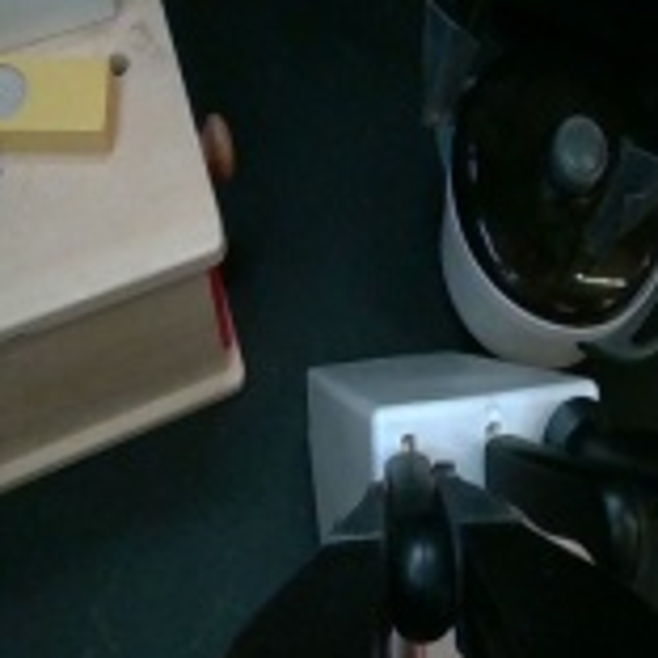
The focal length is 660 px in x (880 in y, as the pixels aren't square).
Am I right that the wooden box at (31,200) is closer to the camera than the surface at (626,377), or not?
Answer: Yes
